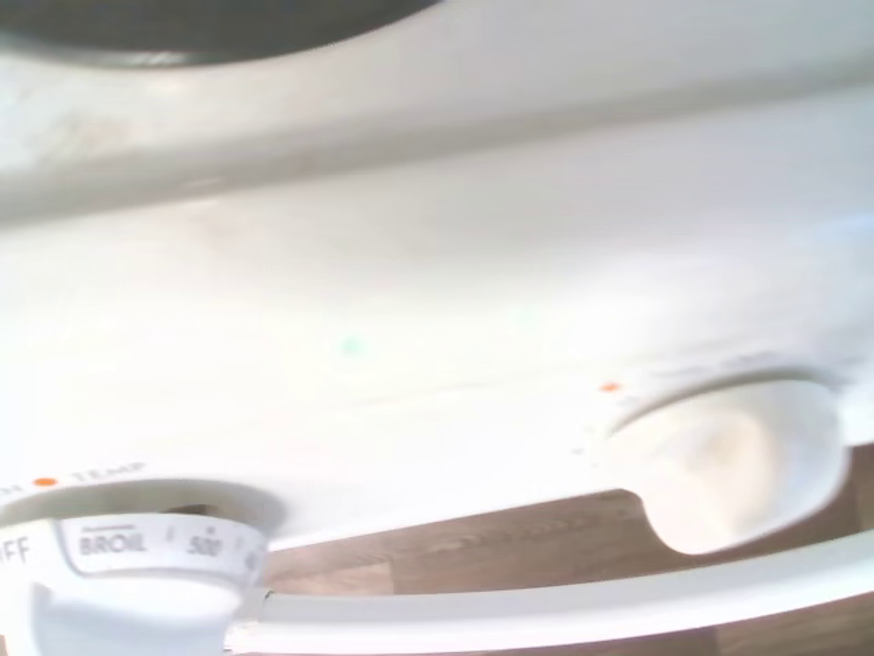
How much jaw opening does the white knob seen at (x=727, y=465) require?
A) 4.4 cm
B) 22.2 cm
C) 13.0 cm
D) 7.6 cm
A
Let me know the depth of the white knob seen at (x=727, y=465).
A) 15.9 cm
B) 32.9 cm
A
